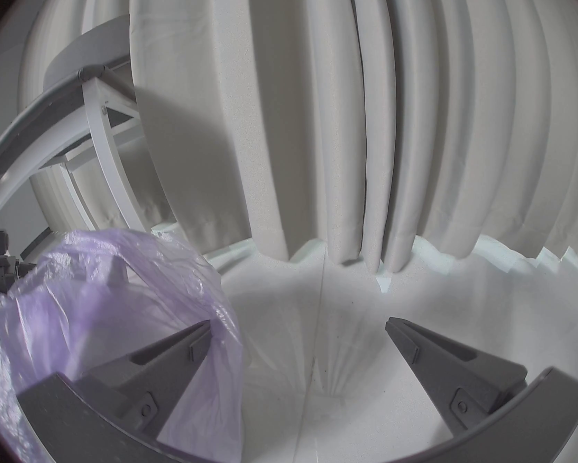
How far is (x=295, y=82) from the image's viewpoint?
0.232m

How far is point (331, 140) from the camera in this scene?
21.7 centimetres

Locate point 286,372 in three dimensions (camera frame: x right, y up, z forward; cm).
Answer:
(-0.7, -19.7, 21.0)

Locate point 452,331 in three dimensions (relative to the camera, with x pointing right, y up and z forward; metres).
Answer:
(0.256, -0.159, 0.190)

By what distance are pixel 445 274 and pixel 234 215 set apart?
476mm

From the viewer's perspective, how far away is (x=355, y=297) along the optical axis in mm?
291

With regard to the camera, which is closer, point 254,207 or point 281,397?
point 281,397

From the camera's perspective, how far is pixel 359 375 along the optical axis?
18.7 cm

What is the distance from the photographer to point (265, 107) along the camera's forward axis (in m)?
0.214

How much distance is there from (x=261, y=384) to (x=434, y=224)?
0.427m

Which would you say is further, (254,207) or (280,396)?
(254,207)

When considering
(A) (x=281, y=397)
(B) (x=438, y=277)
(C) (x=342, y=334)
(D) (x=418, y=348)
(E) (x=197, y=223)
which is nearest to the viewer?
(D) (x=418, y=348)

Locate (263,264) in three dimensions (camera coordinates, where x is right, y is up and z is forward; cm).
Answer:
(-5.8, -7.3, 39.9)

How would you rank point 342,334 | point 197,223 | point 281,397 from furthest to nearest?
point 197,223 → point 342,334 → point 281,397

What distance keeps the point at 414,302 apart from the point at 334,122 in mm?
311

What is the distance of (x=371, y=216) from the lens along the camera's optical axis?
0.809ft

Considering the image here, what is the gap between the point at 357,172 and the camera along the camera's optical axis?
0.227m

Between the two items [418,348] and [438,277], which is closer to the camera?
[418,348]

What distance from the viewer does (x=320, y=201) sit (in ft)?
1.132

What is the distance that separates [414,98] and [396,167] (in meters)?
0.089

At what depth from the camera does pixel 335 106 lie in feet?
0.614

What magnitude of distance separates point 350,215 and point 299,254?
0.566 feet

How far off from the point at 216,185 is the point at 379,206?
1.033ft
